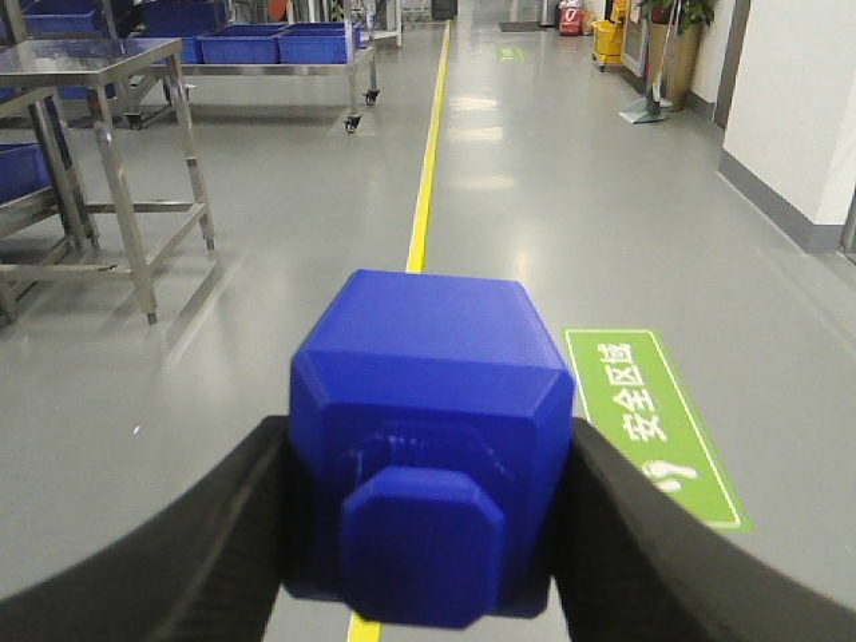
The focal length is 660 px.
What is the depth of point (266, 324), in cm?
209.9
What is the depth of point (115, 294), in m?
2.28
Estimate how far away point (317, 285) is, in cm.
231.8
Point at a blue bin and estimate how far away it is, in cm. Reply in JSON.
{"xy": [22, 161], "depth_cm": 240.8}
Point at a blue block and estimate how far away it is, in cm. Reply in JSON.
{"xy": [430, 377], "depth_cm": 10.6}
